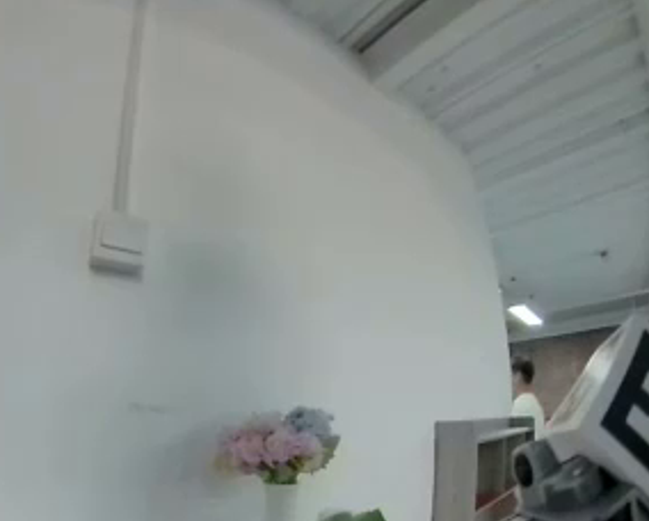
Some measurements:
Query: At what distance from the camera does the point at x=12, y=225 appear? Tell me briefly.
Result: It's roughly 392 millimeters from the lens.
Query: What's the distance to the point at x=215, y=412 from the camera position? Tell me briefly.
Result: 533 millimeters or so.
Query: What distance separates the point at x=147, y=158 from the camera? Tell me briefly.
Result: The depth is 622 millimeters.
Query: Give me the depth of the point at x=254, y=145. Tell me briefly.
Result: I'd say 869 millimeters.
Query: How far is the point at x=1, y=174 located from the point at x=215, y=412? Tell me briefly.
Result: 548 millimeters
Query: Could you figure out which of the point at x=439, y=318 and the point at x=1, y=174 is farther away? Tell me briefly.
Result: The point at x=439, y=318 is more distant.
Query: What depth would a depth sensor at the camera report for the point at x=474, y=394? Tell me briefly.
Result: It's 1410 millimeters away.
